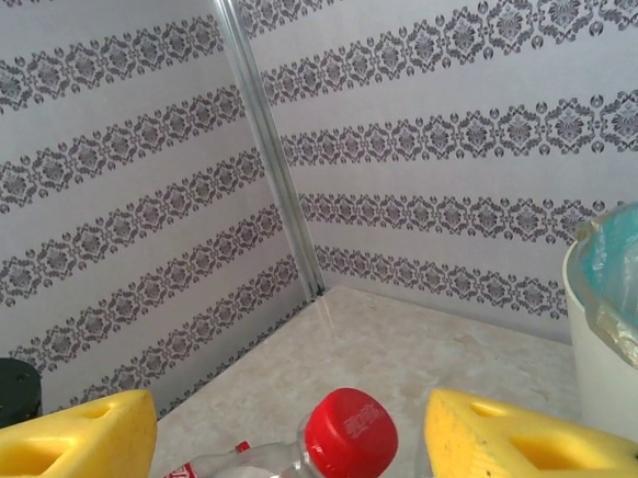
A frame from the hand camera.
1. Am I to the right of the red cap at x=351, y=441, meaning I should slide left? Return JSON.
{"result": false}
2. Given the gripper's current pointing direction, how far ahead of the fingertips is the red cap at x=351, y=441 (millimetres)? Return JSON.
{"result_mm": 28}
